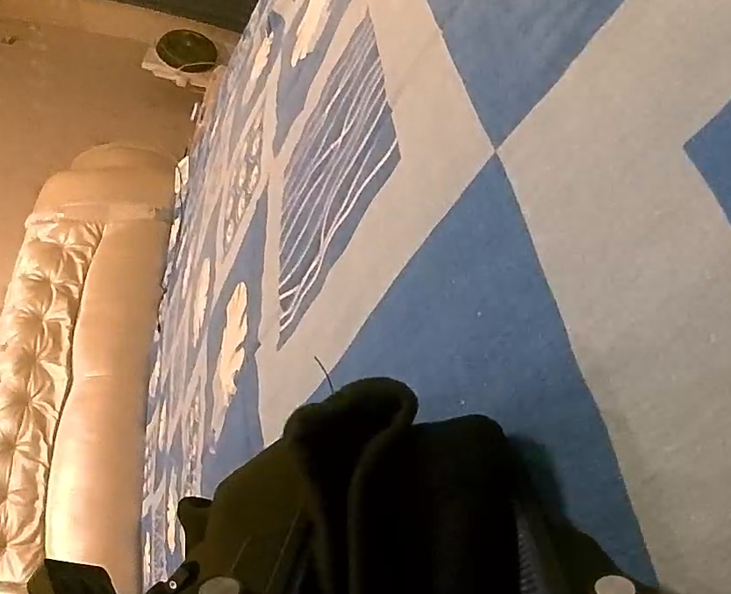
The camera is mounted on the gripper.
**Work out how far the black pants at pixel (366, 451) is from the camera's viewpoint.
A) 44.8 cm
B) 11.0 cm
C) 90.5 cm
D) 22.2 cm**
B

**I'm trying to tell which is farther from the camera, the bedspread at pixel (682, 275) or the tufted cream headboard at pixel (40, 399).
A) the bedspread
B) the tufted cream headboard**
B

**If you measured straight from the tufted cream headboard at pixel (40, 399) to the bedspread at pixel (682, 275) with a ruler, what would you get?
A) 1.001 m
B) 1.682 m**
B

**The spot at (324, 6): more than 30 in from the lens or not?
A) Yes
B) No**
B

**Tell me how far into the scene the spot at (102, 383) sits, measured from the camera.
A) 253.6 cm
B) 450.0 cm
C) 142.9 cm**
C

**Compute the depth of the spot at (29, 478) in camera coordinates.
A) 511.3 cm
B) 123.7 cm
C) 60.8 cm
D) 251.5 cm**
B

